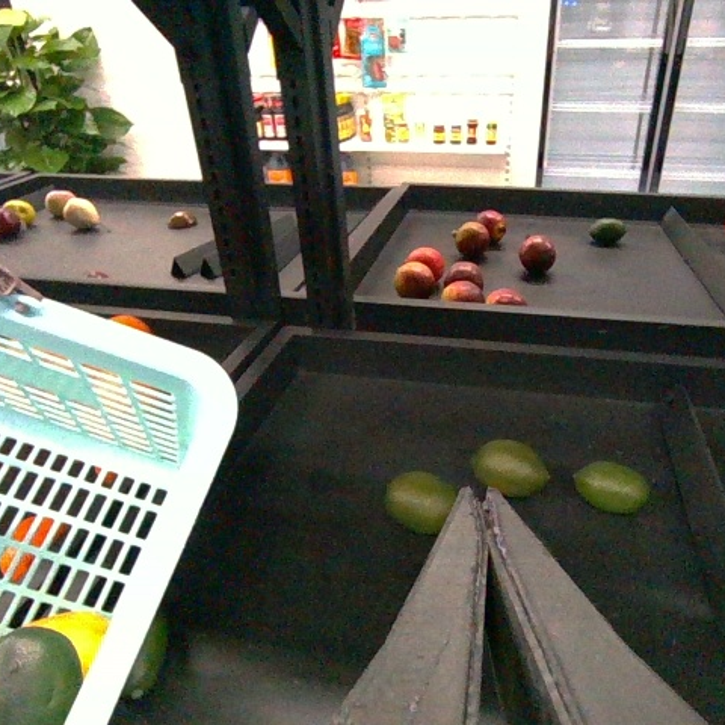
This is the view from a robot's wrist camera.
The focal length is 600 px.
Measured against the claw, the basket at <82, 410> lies left.
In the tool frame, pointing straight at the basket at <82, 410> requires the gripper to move down.
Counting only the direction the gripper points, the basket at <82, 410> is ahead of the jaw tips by 251 millimeters.
